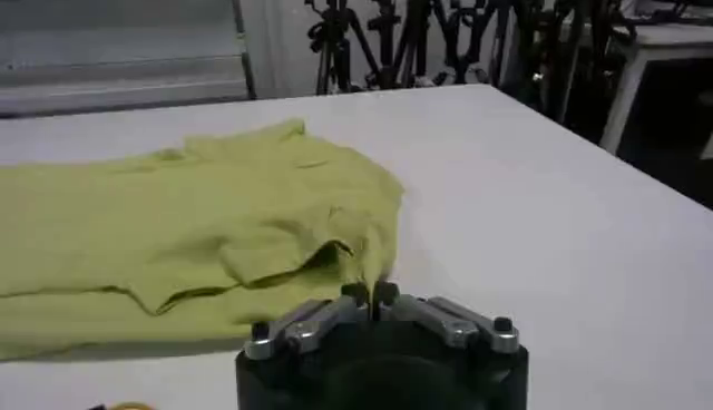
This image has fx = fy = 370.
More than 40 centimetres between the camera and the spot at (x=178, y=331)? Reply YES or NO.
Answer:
NO
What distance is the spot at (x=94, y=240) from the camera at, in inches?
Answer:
The camera sees the spot at (x=94, y=240) at a depth of 11.5 inches.
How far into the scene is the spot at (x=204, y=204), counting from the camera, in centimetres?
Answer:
The spot at (x=204, y=204) lies at roughly 33.3 centimetres from the camera.
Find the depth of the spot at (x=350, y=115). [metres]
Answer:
The z-distance from the camera to the spot at (x=350, y=115) is 0.541 metres.
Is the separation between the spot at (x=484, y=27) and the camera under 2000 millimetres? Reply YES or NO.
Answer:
YES
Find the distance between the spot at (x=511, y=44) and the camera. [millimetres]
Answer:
The spot at (x=511, y=44) sits 1220 millimetres from the camera.
